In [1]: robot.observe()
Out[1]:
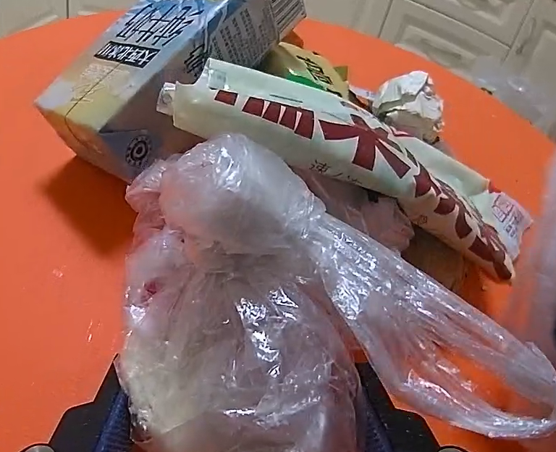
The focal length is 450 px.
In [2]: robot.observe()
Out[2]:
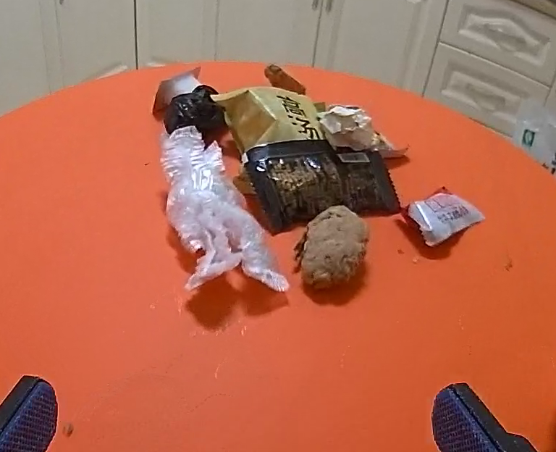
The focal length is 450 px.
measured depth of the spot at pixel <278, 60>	1736 millimeters
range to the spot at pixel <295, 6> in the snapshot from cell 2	1568 millimeters
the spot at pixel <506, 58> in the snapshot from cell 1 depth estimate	1302 millimeters
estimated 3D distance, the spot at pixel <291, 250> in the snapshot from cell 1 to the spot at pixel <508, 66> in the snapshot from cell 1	1529 millimeters
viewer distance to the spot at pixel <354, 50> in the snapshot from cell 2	1584 millimeters
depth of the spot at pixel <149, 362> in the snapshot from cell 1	101 millimeters
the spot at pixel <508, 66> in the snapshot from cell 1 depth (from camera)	1314 millimeters
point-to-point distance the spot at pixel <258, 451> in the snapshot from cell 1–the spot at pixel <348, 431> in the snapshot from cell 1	22 millimeters
